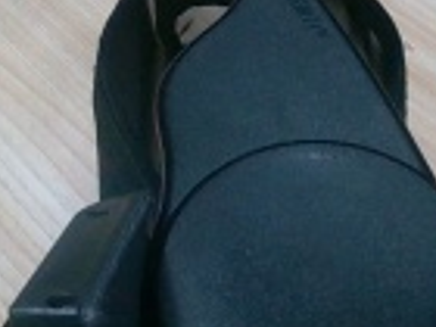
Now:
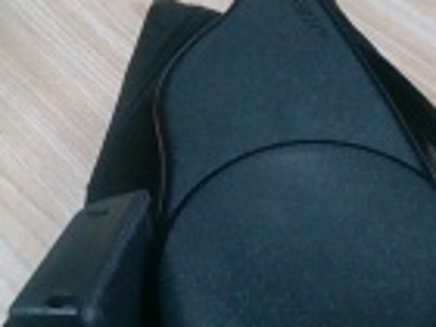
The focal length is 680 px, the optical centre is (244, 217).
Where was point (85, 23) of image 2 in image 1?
out of view
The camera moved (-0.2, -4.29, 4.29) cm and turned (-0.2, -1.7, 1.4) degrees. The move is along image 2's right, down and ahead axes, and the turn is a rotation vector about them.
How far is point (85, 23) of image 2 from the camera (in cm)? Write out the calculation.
Match in image 1: out of view, so can't triangulate
Depth ≈ 30.1 cm
